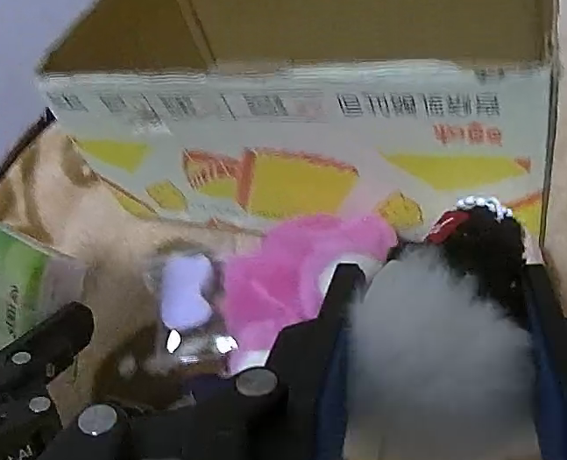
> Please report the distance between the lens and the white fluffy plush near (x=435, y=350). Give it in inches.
Approximately 3.6 inches
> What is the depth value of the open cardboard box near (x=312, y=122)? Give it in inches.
Approximately 7.9 inches
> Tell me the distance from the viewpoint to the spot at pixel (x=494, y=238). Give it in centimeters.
Approximately 10.4 centimeters
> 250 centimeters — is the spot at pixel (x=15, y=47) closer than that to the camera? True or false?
True
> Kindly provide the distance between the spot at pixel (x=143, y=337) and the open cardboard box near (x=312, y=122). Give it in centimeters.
Approximately 16.1 centimeters
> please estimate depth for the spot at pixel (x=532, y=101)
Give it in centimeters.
Approximately 15.7 centimeters
